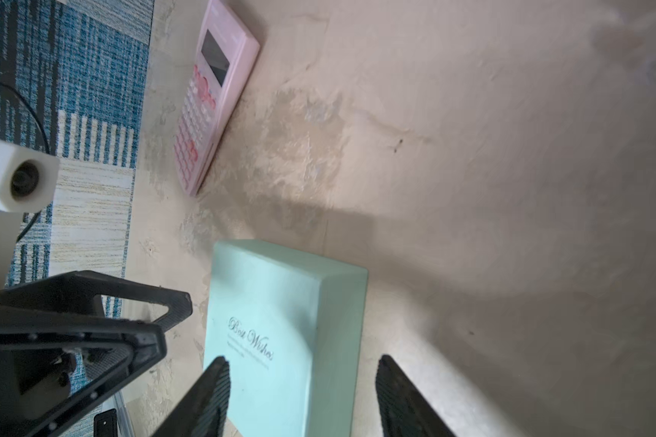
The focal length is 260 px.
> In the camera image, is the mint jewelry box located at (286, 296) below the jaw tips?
No.
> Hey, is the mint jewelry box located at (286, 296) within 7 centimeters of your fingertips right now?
Yes.
